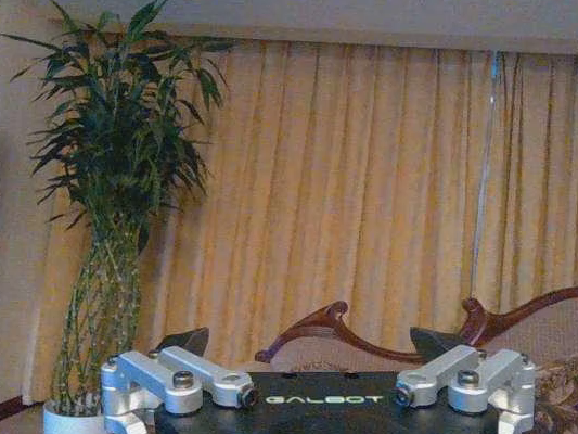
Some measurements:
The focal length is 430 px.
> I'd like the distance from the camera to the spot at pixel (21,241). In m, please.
Close to 2.397 metres.
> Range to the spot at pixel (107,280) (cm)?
The depth is 186.2 centimetres.
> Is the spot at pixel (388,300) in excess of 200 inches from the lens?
no
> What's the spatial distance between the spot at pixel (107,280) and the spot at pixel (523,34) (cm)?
Close to 231.1 centimetres.
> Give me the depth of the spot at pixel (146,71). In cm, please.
Around 201.8 centimetres.
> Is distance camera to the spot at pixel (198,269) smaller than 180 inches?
yes
